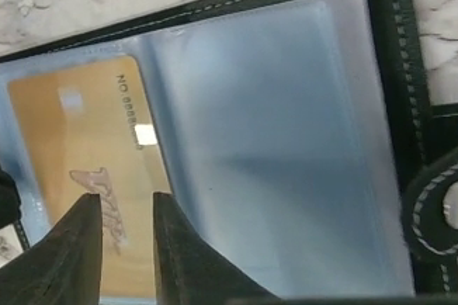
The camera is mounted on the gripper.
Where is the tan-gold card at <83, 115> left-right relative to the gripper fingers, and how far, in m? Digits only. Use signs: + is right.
-0.015
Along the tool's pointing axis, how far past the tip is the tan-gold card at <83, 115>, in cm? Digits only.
4.1
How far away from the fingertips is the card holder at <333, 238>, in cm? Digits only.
5.9
